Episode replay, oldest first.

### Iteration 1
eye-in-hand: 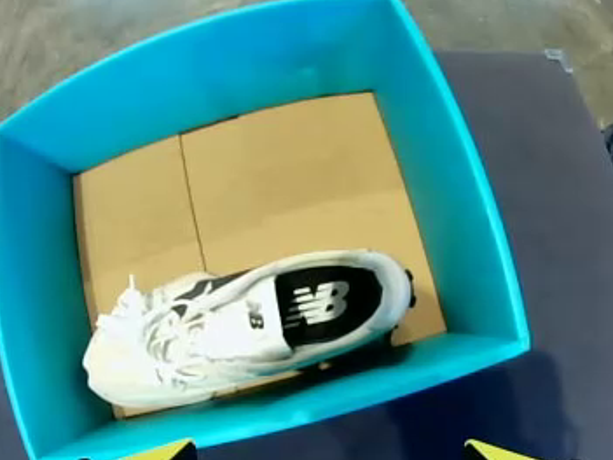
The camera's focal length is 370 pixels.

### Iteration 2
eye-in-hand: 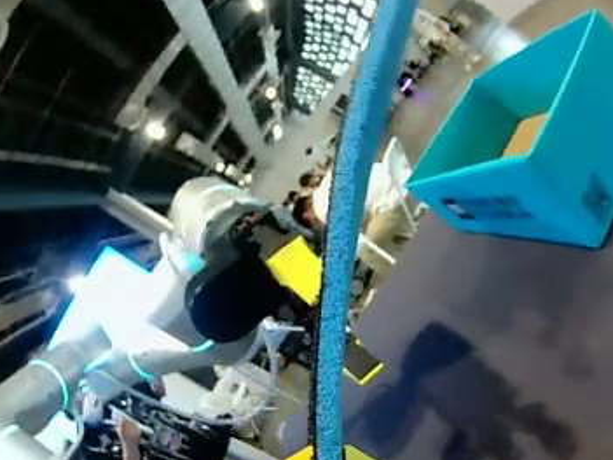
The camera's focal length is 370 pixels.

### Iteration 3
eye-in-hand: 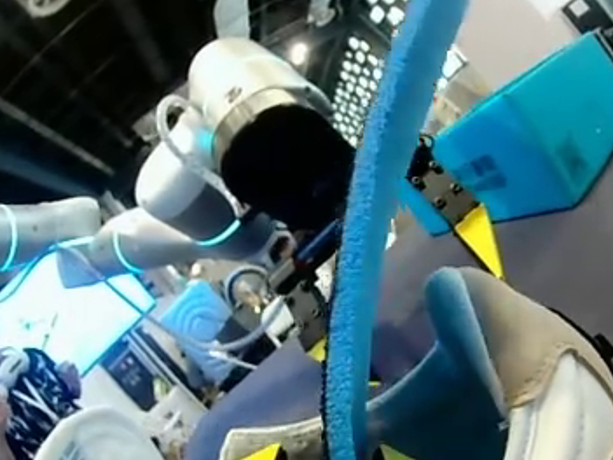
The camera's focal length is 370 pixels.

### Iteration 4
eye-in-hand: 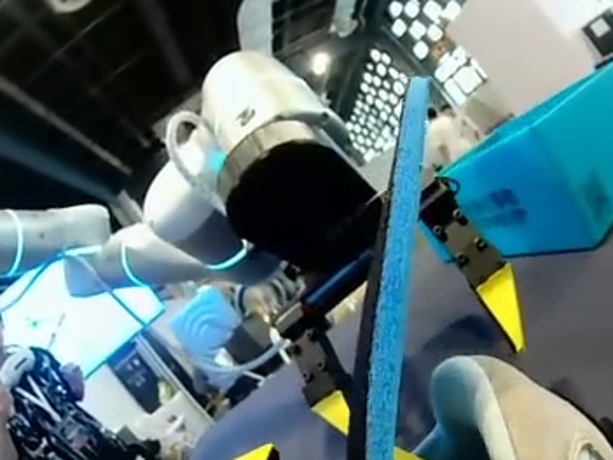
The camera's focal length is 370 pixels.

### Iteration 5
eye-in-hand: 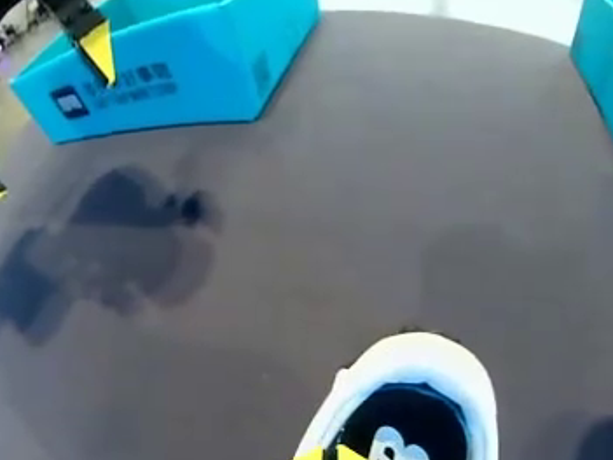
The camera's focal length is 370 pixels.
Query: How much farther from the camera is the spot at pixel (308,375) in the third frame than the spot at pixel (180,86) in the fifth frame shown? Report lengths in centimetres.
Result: 15.0
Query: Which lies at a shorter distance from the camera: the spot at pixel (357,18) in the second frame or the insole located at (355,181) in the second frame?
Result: insole located at (355,181) in the second frame
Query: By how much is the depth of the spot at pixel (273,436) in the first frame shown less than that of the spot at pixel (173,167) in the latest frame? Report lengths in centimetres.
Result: 6.0
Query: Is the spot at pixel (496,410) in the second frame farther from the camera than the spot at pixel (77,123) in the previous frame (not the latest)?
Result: nope
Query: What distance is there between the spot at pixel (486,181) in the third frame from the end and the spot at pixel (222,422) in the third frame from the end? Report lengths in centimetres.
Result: 60.8
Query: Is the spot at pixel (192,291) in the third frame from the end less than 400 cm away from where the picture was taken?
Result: yep
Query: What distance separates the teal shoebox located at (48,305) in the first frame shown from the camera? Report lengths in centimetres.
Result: 27.8
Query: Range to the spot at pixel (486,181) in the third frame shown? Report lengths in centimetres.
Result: 42.8
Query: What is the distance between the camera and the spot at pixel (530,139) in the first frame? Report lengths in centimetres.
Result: 38.0
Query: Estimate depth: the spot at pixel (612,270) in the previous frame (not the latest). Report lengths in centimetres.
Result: 24.3
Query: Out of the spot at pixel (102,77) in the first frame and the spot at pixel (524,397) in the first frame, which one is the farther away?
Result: spot at pixel (524,397) in the first frame
